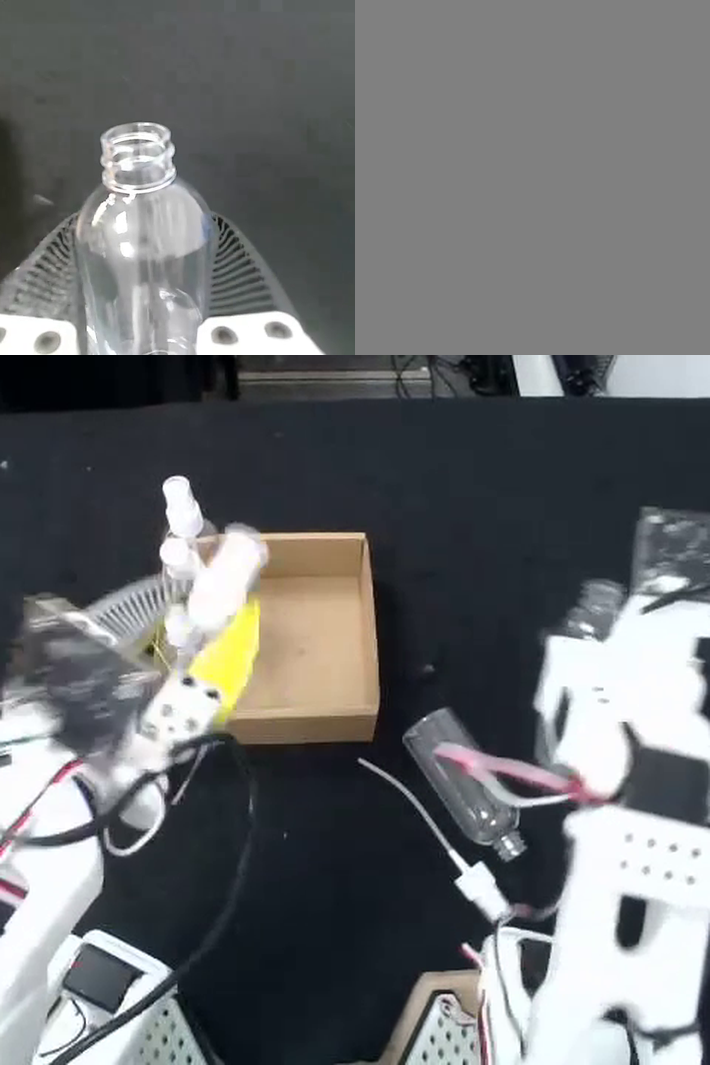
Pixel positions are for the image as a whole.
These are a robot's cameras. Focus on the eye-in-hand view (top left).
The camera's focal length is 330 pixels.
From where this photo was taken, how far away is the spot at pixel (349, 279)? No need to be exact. about 25 cm
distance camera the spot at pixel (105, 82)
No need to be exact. about 31 cm
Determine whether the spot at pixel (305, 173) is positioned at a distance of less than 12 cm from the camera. no
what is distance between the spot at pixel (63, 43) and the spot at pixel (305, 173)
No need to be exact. about 25 cm
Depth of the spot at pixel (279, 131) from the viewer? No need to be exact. about 29 cm
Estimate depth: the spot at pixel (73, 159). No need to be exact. about 28 cm
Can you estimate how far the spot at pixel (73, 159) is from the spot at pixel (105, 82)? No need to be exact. about 8 cm
